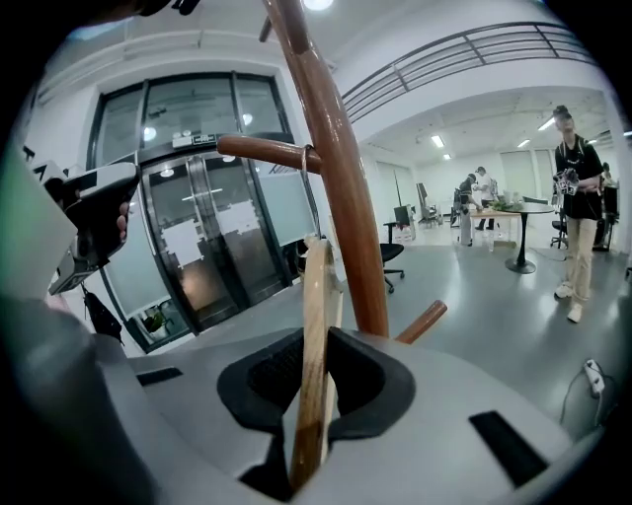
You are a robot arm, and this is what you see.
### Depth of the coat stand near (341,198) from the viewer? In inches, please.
Approximately 4.0 inches

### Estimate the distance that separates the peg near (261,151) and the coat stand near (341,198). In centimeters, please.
Approximately 7.3 centimeters

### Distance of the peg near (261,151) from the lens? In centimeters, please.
Approximately 9.8 centimeters

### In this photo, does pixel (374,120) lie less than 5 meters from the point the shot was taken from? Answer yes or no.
Yes

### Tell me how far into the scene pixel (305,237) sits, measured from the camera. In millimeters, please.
Approximately 2490 millimeters

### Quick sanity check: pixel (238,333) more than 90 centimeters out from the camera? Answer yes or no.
Yes

